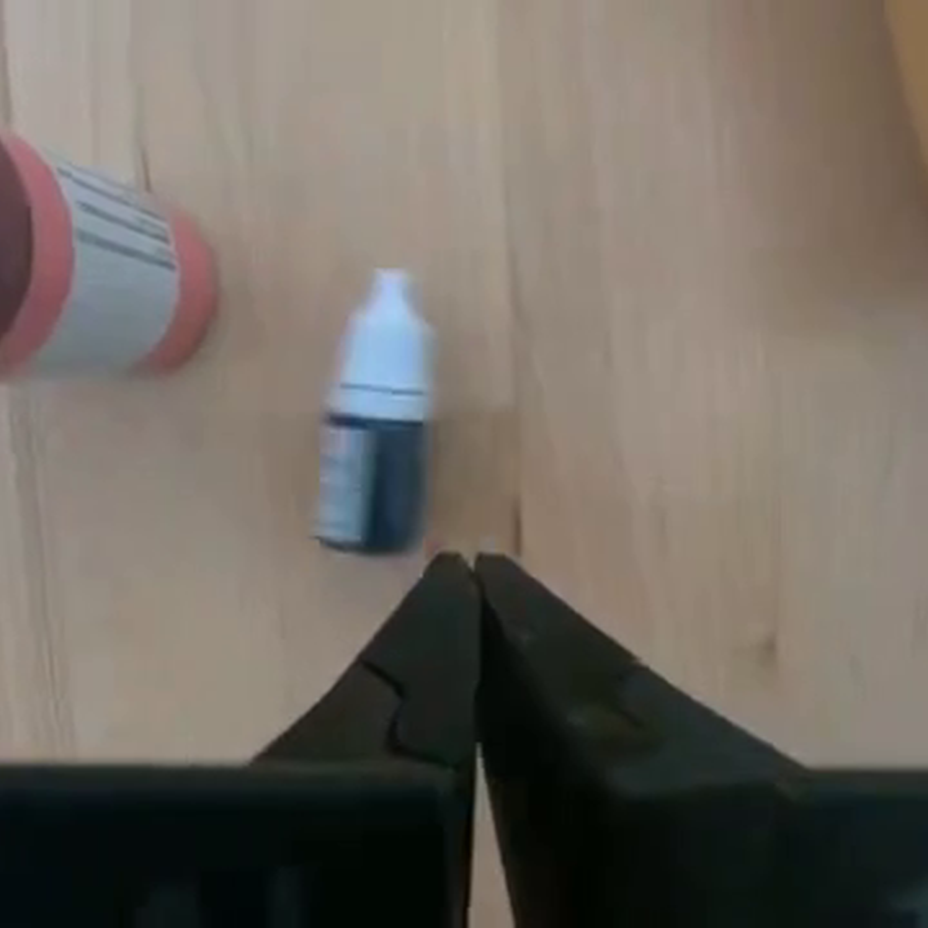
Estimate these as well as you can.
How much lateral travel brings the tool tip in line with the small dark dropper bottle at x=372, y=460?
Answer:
left by 0.6 in
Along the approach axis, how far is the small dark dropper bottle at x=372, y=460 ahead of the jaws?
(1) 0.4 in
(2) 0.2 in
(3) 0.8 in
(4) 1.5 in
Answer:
4
